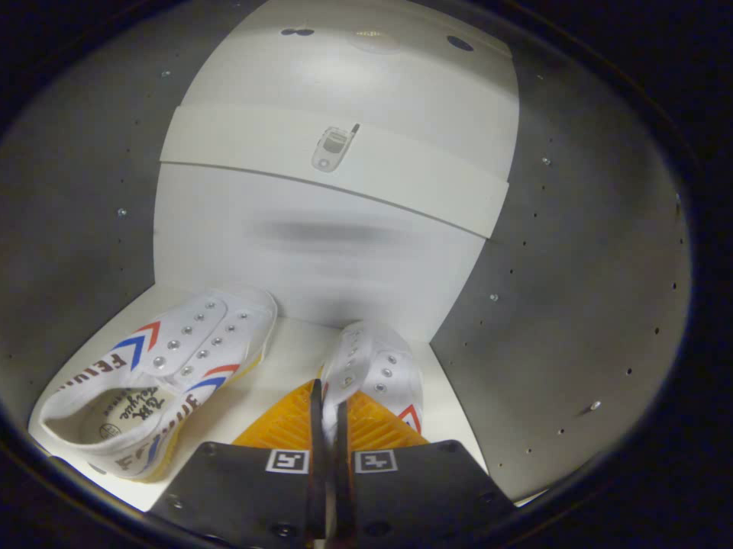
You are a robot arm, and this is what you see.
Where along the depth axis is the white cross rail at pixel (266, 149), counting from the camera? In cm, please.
17.9

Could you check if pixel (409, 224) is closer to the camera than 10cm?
no

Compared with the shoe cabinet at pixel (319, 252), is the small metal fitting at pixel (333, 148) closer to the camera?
yes

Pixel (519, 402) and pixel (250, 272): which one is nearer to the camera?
pixel (519, 402)

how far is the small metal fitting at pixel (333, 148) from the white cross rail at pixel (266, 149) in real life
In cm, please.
5.8

